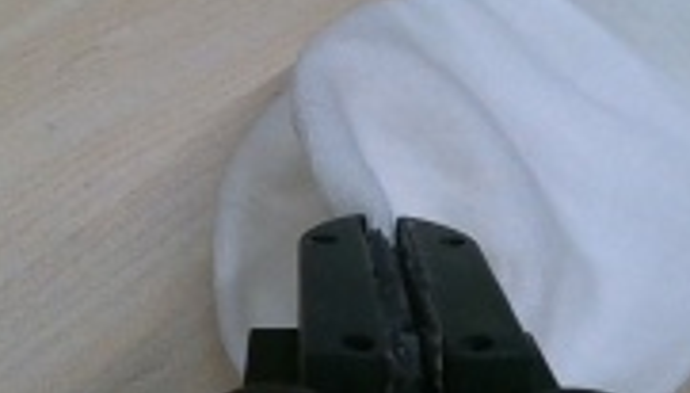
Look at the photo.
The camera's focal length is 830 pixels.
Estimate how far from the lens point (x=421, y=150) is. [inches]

4.7

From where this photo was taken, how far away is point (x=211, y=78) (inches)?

6.0

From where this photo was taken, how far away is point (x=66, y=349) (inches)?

4.8

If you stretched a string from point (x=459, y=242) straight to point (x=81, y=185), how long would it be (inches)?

2.8

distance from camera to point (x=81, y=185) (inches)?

5.4

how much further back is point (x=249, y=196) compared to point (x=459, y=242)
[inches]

1.1

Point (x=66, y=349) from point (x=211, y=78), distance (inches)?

2.3

